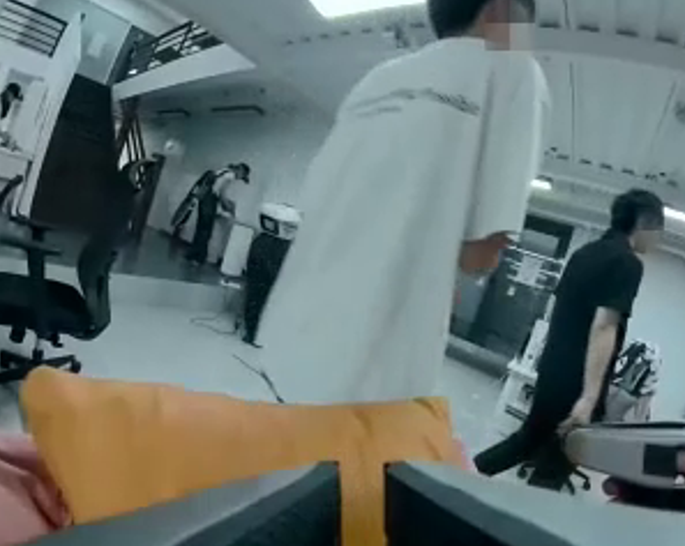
(1) Is the orange pillow at column 208, row 429 less than 0.12 m from the camera? Reply YES or NO.
Solution: NO
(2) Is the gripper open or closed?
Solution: The gripper looks nearly closed, with only a narrow gap between its jaws.
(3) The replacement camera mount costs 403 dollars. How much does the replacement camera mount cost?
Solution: It costs 403 dollars.
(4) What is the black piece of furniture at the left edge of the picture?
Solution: An office chair
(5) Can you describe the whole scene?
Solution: This is a tilted view of a bright indoor workspace with white walls, where a person in a loose white T-shirt stands close to the camera and another person in dark clothes is on the right. A soft orange object fills the lower part of the view, just beyond the dark jaws of the gripper. Further back there is another person on the left, along with office chairs and a staircase railing.
(6) Report the depth value at point column 591, row 194.
Solution: 3.73 m
